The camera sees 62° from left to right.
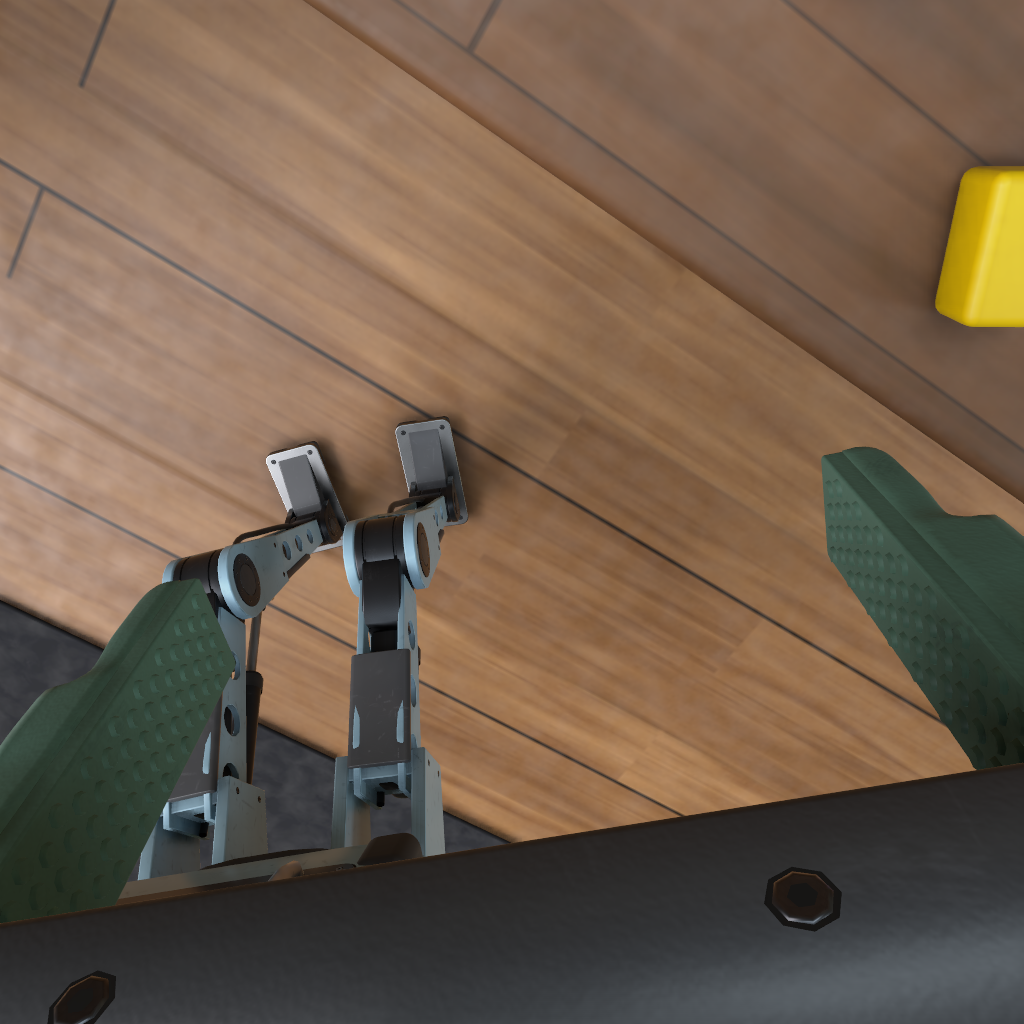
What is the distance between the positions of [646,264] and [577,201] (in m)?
0.144

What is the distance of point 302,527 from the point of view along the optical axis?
133.0 cm

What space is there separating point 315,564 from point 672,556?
64.9 centimetres

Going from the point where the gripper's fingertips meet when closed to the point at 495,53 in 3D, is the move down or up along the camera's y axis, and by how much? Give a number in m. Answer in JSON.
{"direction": "up", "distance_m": 0.278}

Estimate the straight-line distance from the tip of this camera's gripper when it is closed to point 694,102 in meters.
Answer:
0.450

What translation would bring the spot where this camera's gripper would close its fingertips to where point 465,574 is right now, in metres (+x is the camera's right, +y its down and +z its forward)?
(-0.085, 0.105, 1.400)

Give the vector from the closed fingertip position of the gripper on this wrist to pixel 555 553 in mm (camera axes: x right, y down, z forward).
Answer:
(79, 66, 1381)

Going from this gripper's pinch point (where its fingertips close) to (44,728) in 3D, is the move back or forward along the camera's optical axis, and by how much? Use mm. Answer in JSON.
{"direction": "back", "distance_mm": 36}

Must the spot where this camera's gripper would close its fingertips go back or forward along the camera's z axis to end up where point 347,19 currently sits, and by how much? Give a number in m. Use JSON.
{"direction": "forward", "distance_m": 0.339}

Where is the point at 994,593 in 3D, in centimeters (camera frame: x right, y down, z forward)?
(5.6, 0.9, 9.8)

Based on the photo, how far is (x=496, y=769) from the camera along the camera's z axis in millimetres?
1750

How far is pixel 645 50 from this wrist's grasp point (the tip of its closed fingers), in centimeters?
45.0

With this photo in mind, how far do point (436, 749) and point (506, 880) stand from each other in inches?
68.31

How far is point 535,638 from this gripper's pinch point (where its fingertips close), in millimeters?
1478

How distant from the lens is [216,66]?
1200mm

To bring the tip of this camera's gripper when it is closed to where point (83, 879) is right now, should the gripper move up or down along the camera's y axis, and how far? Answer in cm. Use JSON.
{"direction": "down", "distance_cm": 3.7}

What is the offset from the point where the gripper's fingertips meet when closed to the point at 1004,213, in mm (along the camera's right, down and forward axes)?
(283, -181, 334)

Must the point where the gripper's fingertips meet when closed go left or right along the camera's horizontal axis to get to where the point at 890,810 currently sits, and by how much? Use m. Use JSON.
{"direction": "right", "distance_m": 0.027}

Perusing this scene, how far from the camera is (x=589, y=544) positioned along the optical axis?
1525 millimetres

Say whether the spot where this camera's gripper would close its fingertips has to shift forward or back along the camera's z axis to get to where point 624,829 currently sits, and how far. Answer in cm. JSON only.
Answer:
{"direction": "back", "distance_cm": 8.9}
